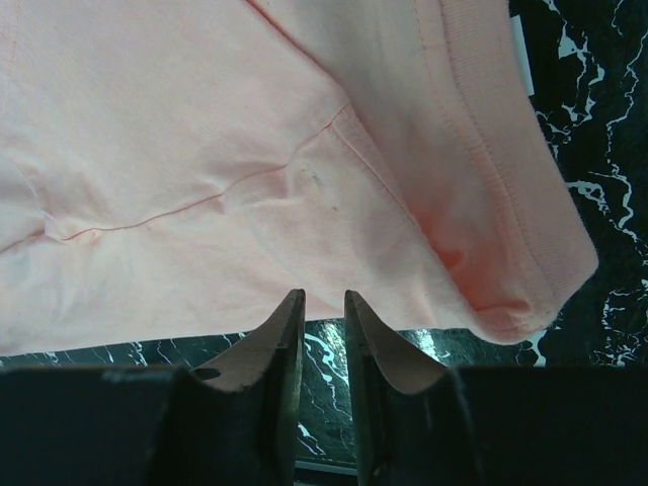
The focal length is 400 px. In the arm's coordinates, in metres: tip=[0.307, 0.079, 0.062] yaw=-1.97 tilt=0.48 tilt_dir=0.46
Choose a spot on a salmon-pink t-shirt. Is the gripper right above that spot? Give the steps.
Salmon-pink t-shirt: at (203, 152)
Going straight down, the gripper lands at: (354, 248)
Error right in the picture ~ -0.078 m
Error up in the picture ~ 0.033 m
Picture right, in the arm's axes = (cos(yaw), sin(yaw)) = (cos(-1.97), sin(-1.97)) = (-0.389, -0.921)
Picture up, in the arm's axes = (-sin(yaw), cos(yaw)) = (0.921, -0.389)
Move = error right * picture right + error up * picture up = -0.078 * (-0.389, -0.921) + 0.033 * (0.921, -0.389) = (0.061, 0.059) m
New position = tip + move = (0.307, 0.079) + (0.061, 0.059) = (0.368, 0.138) m
Distance to move = sqrt(0.061**2 + 0.059**2) = 0.085 m
Lined up (within 0.02 m)? 0.085 >= 0.02, so no
